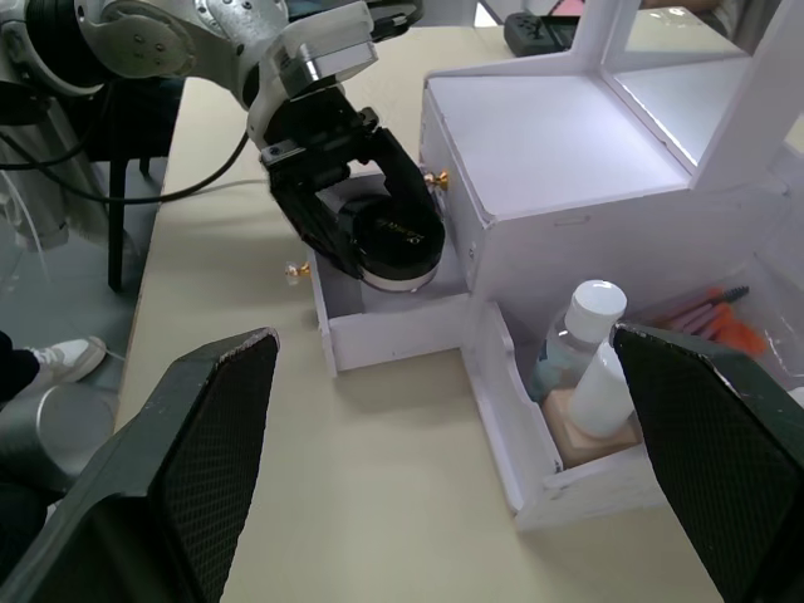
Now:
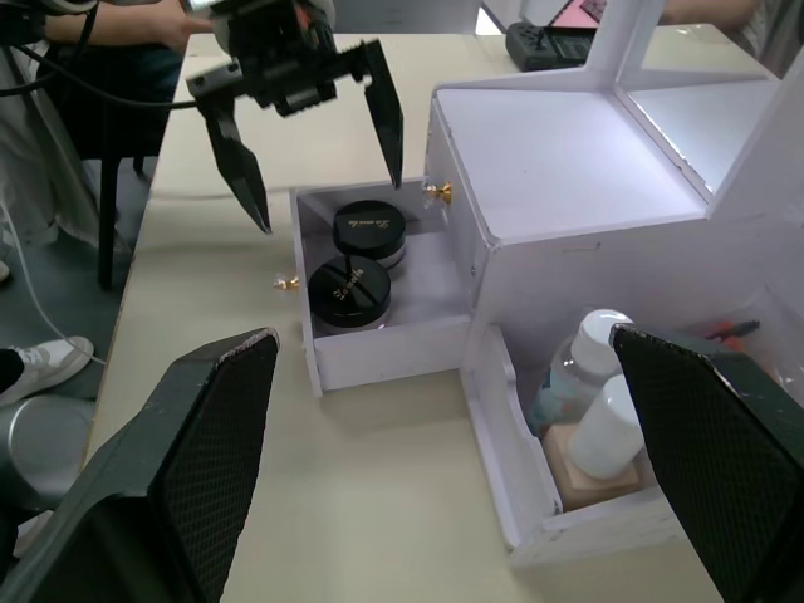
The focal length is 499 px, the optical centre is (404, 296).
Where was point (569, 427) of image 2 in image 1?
[567, 392]
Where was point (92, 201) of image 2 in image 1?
[101, 202]
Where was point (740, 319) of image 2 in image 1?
[730, 286]
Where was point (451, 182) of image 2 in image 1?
[447, 169]
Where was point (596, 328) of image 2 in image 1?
[588, 299]
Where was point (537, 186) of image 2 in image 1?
[528, 167]
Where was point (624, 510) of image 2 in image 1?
[617, 464]
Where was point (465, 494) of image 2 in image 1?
[472, 462]
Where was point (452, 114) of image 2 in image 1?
[444, 101]
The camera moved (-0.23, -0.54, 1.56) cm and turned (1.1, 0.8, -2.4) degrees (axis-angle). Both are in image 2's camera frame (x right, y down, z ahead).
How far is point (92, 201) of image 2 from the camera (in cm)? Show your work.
In image 1: (101, 202)
Lens distortion: small
Corrected for the turn = (101, 202) rotated by (-1.1, -0.8, 2.4) degrees = (97, 198)
Disparity in x = 97 - 92 = 5 px, too small to triangulate
Depth by eye: about 123.1 cm
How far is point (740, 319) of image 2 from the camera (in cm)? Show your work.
In image 1: (730, 286)
Lens distortion: small
Corrected for the turn = (730, 286) rotated by (-1.1, -0.8, 2.4) degrees = (720, 309)
Disparity in x = 720 - 740 = -20 px
Pixels from centre = 720 - 404 = 316 px
Depth = (focal length * move right - pixels from centre * move ahead) / disparity = (499 * (-0.23) - 316 * 1.56) / (-20) = (-114.77 - 492.96) / (-20) = -607.73 / (-20) = 30.4 cm
